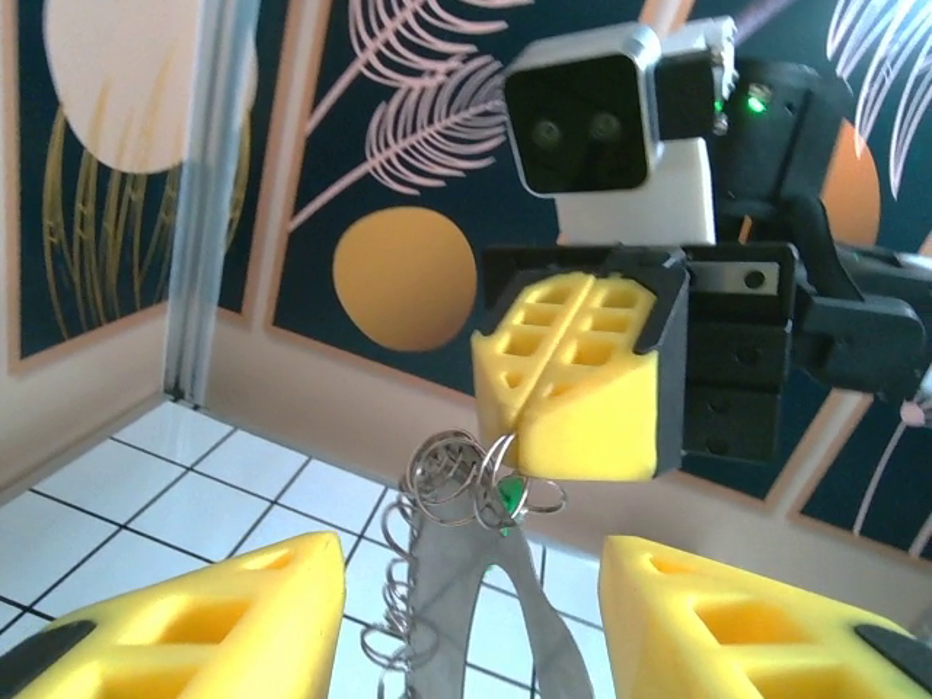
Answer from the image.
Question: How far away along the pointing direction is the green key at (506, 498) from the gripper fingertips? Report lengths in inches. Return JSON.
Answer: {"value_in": 1.4}

